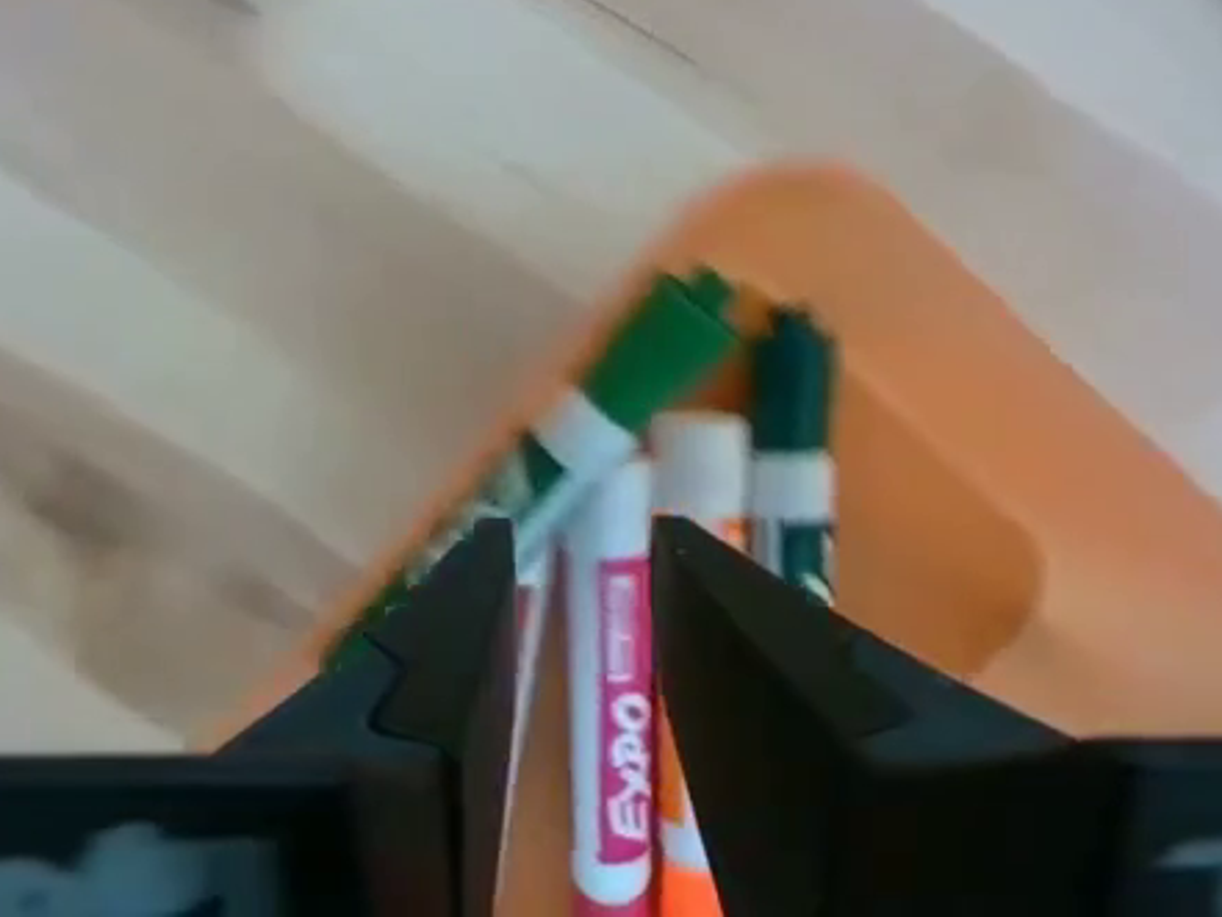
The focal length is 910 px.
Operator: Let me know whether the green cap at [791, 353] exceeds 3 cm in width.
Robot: no
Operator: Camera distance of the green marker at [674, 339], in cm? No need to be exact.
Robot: about 17 cm
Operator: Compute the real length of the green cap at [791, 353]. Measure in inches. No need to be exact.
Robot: about 1 in
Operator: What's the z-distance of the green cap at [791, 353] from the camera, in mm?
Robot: about 174 mm
